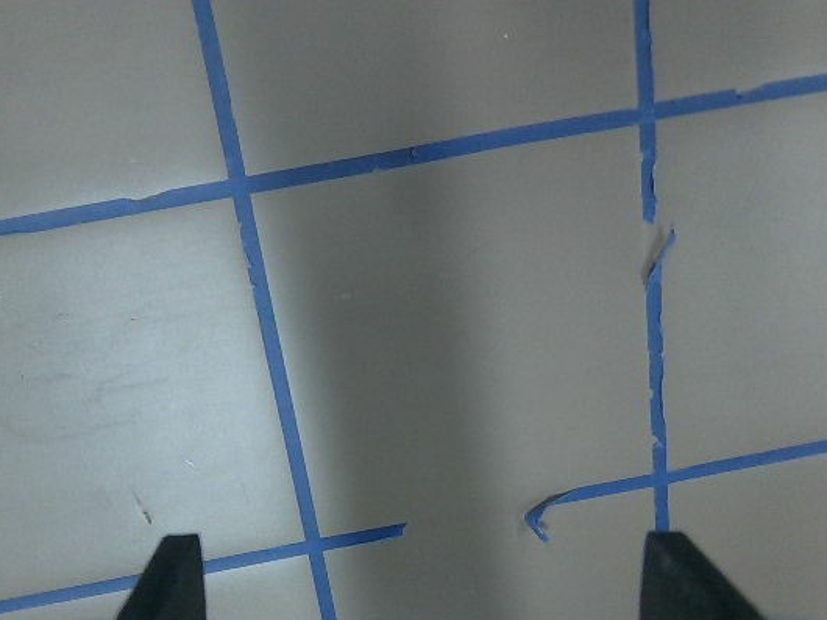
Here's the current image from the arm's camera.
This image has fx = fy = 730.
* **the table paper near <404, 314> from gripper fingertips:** 30.0 centimetres
